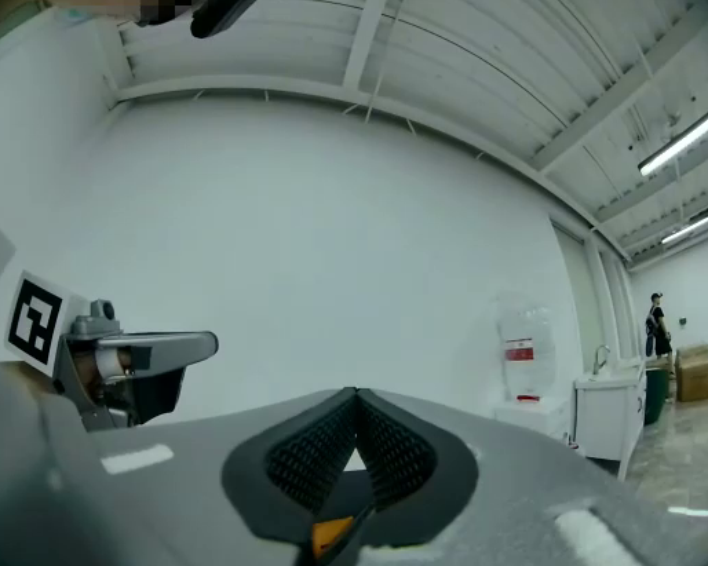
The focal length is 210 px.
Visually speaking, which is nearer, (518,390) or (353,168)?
(518,390)

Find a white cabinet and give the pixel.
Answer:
[605,417]

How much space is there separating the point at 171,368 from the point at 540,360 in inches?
46.25

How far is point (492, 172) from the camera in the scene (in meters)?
1.526

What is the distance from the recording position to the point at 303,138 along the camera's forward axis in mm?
1115

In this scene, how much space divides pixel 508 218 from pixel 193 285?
2.000 meters

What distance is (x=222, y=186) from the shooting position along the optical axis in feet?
2.919

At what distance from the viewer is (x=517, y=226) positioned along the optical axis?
1348mm

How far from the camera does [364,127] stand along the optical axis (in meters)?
1.285

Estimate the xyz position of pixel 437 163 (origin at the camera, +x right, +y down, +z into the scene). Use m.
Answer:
(0.596, -0.867, 1.333)

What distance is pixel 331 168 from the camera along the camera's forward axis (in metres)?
1.071

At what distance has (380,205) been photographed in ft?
3.465

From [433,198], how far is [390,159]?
1.232 ft

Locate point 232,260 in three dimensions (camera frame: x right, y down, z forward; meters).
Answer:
(-0.502, -0.094, 0.789)

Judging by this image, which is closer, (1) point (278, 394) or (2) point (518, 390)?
(1) point (278, 394)

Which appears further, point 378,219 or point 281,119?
point 281,119

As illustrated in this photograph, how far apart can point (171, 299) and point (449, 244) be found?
135.2 centimetres

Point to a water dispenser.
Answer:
(522, 355)

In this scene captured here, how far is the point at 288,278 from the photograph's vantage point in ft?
2.690
